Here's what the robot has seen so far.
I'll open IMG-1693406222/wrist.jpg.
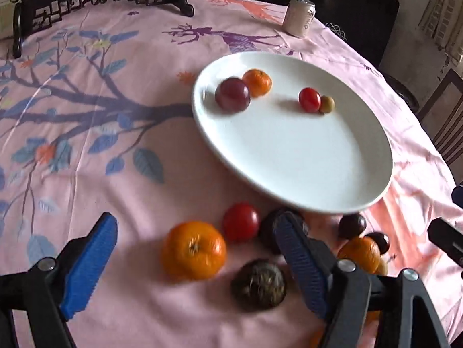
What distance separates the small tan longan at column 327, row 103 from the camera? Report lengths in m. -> 0.293
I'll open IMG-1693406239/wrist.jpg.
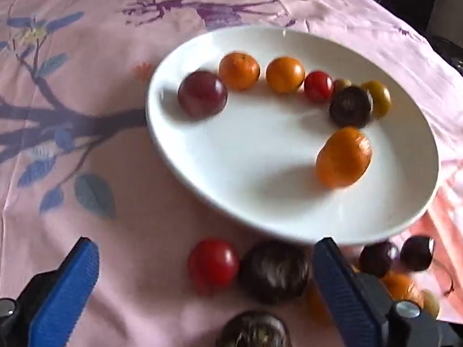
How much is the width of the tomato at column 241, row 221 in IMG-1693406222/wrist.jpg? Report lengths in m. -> 0.030
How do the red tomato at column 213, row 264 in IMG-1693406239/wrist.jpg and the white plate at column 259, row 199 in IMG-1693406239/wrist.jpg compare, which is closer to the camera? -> red tomato
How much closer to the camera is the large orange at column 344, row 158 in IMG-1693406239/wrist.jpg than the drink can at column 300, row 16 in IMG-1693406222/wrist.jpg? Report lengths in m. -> 0.246
